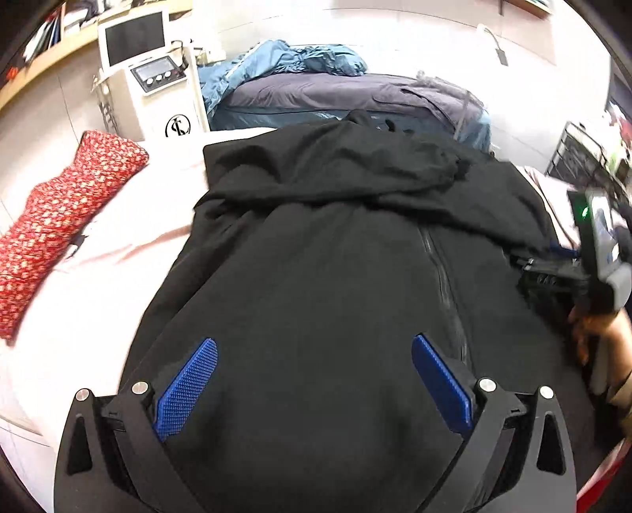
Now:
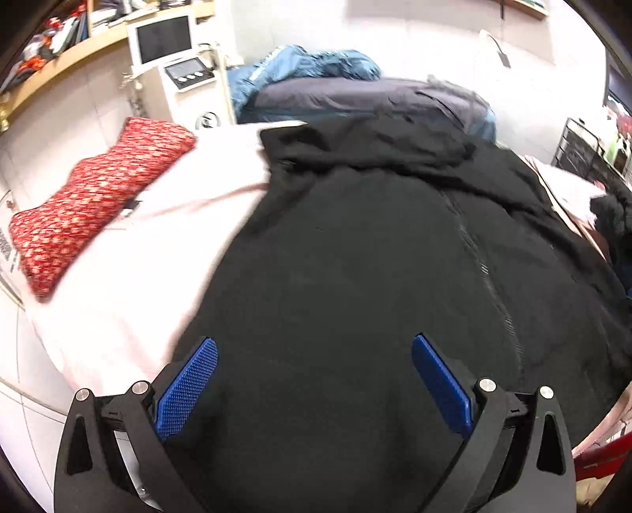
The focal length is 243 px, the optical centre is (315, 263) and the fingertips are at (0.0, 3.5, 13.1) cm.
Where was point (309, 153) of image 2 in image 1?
[244, 186]
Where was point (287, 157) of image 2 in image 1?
[214, 193]
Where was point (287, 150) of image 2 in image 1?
[224, 179]
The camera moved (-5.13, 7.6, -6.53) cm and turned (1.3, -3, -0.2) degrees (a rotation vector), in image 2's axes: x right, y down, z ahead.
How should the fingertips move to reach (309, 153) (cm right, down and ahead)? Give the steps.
Match in image 1: (244, 186)
Lens distortion: small
With the camera's turn undone = (244, 186) rotated by (-1.3, 3, 0.2) degrees = (258, 193)
Shift in x = 258 - 309 = -51 px
Pixels from centre = 258 - 315 = -57 px
Depth = (focal length * move right - pixels from centre * move ahead) / shift = (243 * (-5.13) - (-57) * (-6.53)) / (-51) = (-1246.59 - 372.21) / (-51) = -1618.8 / (-51) = 31.7 cm
Right of the camera ~ -0.9 cm
Down from the camera ~ -15.6 cm
Offset = (right, down, depth) - fingertips = (-0.9, -15.6, 31.7) - (0.0, 3.5, 13.1) = (-0.9, -19.1, 18.6) cm
Would closing now pinch that exact spot? no
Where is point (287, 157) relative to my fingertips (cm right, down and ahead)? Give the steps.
Match in image 1: (214, 193)
Lens distortion: too large to triangulate
Depth ~ 30.3 cm
Right of the camera ~ -3.7 cm
Down from the camera ~ -14.3 cm
Offset = (right, down, depth) - fingertips = (-3.7, -14.3, 30.3) - (0.0, 3.5, 13.1) = (-3.7, -17.8, 17.2) cm
Would closing now pinch that exact spot? no
